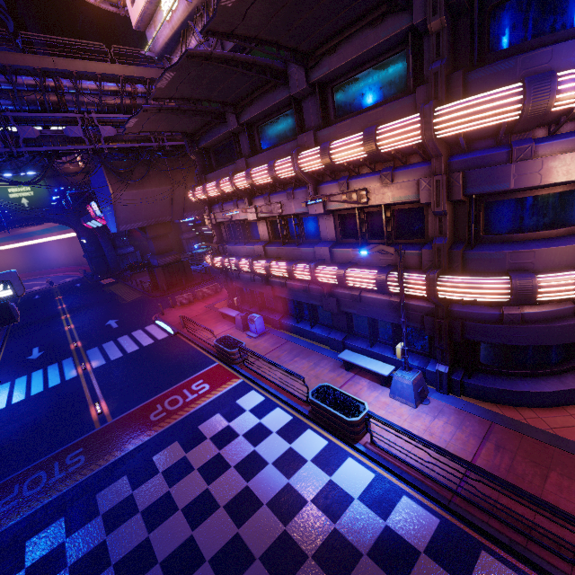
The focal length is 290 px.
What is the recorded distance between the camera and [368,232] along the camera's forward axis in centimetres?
1184

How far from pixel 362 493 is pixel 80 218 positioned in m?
59.0

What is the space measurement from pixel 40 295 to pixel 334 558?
56.6m

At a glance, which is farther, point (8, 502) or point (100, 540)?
point (8, 502)

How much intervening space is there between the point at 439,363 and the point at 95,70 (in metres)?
28.2

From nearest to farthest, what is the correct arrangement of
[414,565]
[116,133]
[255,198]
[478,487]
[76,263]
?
[414,565]
[478,487]
[255,198]
[116,133]
[76,263]

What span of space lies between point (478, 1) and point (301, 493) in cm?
1360

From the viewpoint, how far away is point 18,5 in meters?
50.3

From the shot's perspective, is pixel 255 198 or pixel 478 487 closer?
pixel 478 487

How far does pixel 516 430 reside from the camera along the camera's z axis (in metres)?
8.74

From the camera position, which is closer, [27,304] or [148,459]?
[148,459]

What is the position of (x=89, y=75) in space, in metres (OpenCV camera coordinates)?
(-14.27, -15.30, 20.70)

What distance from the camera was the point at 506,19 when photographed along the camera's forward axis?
7152 mm

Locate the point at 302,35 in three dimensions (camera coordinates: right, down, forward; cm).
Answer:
(47, -801, 914)

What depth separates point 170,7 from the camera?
13.0 meters

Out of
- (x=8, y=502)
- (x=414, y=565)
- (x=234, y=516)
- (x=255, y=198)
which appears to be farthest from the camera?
(x=255, y=198)

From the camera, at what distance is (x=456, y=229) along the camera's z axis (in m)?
9.12

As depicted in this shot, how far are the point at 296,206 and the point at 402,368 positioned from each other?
8.39 meters

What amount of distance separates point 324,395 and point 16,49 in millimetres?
61713

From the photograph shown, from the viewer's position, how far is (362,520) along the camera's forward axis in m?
7.38

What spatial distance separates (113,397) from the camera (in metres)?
14.7

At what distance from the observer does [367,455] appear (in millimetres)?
8977

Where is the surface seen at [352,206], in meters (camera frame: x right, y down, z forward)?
(2.55, -3.18, 11.24)
